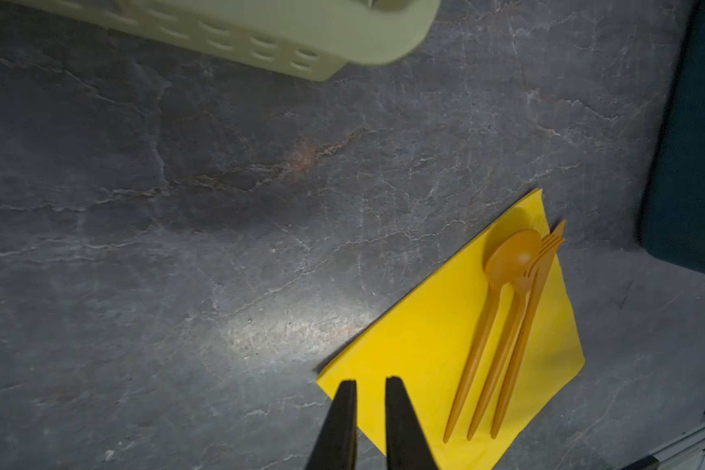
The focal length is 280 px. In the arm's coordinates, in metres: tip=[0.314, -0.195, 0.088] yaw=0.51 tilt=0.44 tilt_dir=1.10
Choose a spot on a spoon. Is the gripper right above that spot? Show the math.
Spoon: at (508, 263)
Spot straight below the gripper: (315, 303)
Error right in the image ≈ 0.133 m
Error up in the image ≈ 0.013 m
Image right, in the arm's axes = (cos(yaw), sin(yaw)) = (cos(0.51), sin(0.51)) = (0.873, 0.488)
Image up, in the arm's axes = (-sin(yaw), cos(yaw)) = (-0.488, 0.873)
Move = error right × image right + error up × image up = 0.133 × (0.873, 0.488) + 0.013 × (-0.488, 0.873) = (0.110, 0.076) m
New position = tip + move = (0.314, -0.195) + (0.110, 0.076) = (0.424, -0.119) m
Distance to move = √(0.110² + 0.076²) = 0.134 m
Lined up (within 0.02 m)? 0.134 ≥ 0.02, so no
